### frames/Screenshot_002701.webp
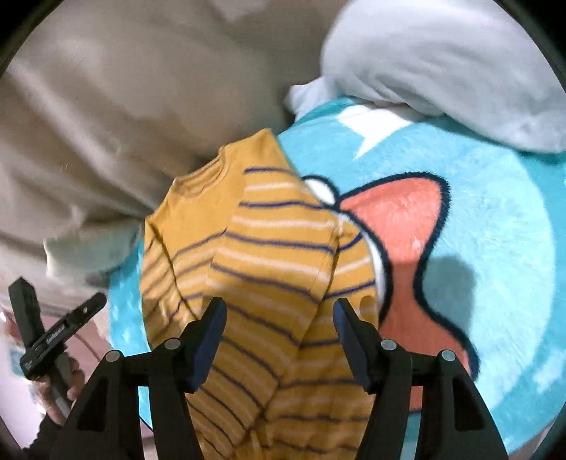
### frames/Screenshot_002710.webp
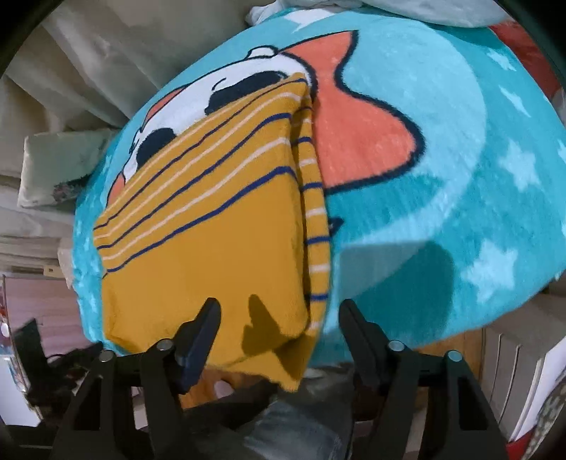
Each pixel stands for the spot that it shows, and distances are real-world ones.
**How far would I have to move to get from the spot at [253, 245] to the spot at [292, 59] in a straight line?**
22.3 cm

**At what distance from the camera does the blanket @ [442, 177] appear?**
11.7 cm

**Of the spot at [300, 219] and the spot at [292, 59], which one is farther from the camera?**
The spot at [292, 59]

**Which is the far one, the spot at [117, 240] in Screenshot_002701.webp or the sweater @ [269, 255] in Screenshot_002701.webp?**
The spot at [117, 240] in Screenshot_002701.webp

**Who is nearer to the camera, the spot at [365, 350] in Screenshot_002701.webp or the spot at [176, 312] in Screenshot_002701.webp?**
The spot at [365, 350] in Screenshot_002701.webp

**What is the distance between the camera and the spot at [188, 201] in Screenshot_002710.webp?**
19.4 cm

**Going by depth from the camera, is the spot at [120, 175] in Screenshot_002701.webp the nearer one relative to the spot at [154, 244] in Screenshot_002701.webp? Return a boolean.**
True

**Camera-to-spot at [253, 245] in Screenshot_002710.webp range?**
15.7 cm

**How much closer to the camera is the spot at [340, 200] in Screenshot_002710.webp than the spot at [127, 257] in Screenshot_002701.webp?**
33.2 cm

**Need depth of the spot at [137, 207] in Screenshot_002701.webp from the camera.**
42.9 cm

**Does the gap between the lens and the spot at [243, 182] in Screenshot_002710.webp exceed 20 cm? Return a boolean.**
False

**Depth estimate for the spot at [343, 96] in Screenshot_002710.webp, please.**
15.4 cm

